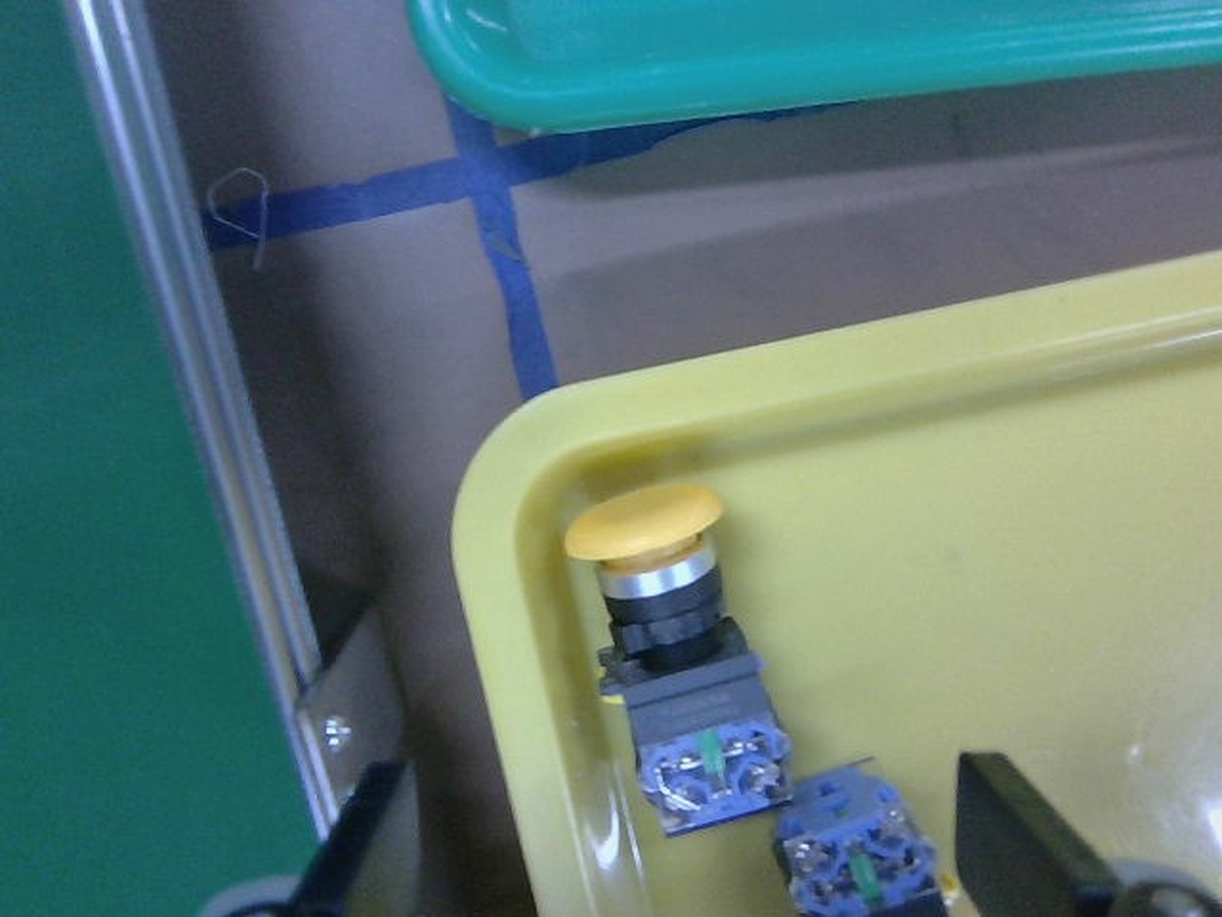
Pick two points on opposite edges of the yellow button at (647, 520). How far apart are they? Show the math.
Physical size ~ 3.8 cm
Edges: (565, 536), (723, 507)
Size in the image = sqrt((723 - 565)**2 + (536 - 507)**2) = 161 px
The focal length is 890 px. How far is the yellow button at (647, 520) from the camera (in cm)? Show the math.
Depth = focal length * physical size / size in the image = 890 * 3.8 / 161 = 21.0 cm
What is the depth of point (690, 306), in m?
0.226
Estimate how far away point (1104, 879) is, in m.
0.109
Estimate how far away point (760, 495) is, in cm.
23.1
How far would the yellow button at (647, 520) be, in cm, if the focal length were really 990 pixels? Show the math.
Depth = focal length * physical size / size in the image = 990 * 3.8 / 161 = 23.4 cm
